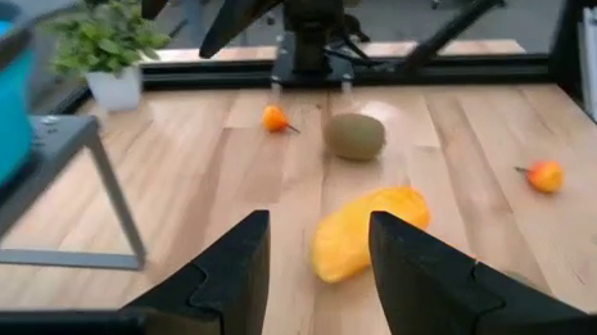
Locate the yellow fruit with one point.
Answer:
(365,231)

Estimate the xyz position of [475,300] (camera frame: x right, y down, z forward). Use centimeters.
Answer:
(2.6, 2.0, 6.2)

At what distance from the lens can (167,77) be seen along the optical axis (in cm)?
67.4

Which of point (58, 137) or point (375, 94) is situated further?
point (375, 94)

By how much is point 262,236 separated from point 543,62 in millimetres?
688

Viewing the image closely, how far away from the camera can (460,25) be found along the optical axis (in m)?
0.58

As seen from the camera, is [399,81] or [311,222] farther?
[399,81]

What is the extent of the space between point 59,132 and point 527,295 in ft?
0.95

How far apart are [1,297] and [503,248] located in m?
0.45

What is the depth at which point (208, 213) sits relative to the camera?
16.99 inches

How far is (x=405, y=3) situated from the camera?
3.78 meters

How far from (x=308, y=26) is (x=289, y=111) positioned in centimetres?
12.7

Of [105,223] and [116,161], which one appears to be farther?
[116,161]

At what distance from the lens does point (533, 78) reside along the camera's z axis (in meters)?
0.62

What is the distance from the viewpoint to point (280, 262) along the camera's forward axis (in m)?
0.38

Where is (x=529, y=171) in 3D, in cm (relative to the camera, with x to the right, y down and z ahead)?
(23.9, 0.4, 43.7)

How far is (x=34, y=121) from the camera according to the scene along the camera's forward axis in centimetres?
28.5

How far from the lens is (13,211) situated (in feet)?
0.71
